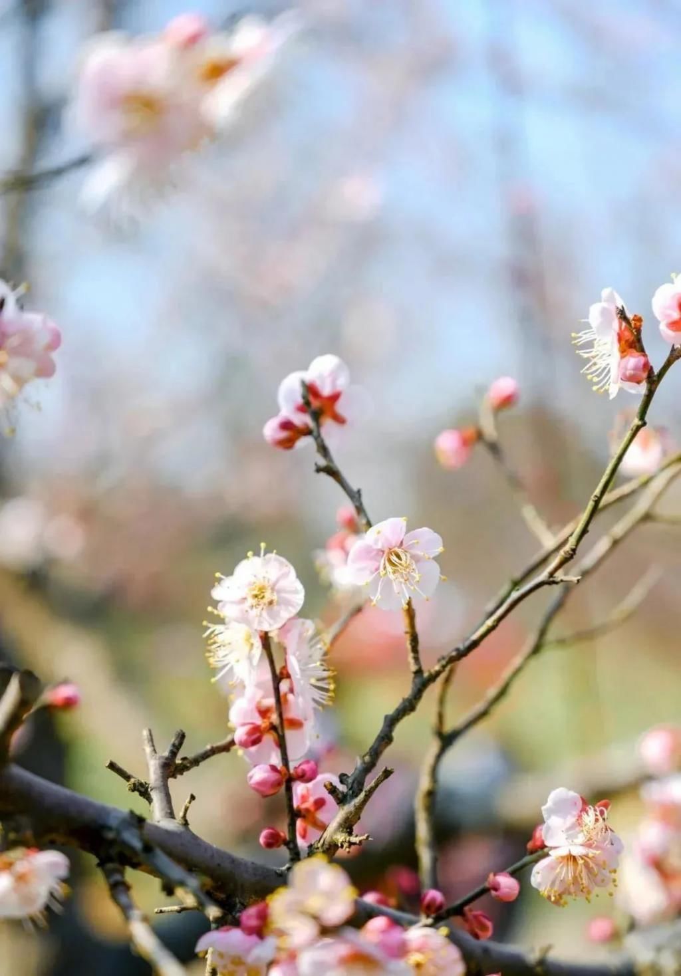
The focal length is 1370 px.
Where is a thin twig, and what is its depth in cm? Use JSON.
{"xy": [283, 752], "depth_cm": 34.6}
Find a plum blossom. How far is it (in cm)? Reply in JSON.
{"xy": [576, 848], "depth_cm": 34.9}
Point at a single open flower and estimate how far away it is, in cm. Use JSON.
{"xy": [396, 563], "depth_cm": 36.1}
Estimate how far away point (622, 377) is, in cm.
34.6
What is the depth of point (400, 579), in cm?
35.9
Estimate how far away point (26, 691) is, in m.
0.286
